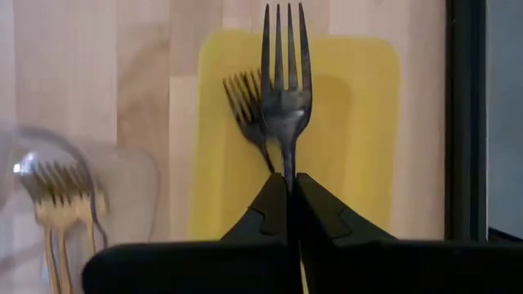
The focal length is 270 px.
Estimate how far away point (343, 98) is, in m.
0.24
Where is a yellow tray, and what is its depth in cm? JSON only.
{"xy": [347, 139], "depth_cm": 23.4}
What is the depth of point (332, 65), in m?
0.24
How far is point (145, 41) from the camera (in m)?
0.24
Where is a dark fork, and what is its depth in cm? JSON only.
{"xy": [286, 102], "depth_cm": 11.3}
